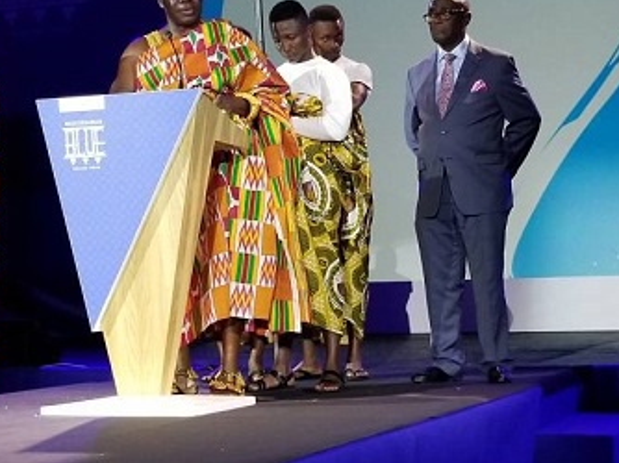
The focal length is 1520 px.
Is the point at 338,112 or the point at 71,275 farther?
the point at 71,275

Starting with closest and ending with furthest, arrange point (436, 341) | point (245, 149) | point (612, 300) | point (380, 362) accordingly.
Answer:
point (245, 149)
point (436, 341)
point (380, 362)
point (612, 300)

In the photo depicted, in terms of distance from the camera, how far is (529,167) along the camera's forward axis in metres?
9.46

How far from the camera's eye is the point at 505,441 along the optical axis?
4.62 metres

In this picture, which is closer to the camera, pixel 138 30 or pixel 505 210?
pixel 505 210

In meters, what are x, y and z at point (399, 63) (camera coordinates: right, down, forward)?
(0.58, -1.09, 9.85)

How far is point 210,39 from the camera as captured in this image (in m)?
4.84

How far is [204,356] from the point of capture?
30.4ft

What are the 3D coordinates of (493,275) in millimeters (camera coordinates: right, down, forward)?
(668, 158, 5491)

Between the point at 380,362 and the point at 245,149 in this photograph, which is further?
the point at 380,362

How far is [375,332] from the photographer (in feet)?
33.0

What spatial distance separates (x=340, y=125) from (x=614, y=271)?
13.4 feet

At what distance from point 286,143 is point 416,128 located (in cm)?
93

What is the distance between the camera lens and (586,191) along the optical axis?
30.7 ft

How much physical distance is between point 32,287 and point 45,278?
0.12 meters

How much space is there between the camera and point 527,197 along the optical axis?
9.48 meters

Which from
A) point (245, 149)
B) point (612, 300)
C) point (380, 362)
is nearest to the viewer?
point (245, 149)

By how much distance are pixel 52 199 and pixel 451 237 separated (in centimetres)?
595

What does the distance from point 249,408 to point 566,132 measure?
5338mm

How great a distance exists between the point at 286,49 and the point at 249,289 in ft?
4.74

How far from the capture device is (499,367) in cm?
538

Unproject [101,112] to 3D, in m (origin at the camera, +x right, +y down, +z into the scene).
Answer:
(-0.59, -0.34, 4.33)

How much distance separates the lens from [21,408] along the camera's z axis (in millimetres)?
4742
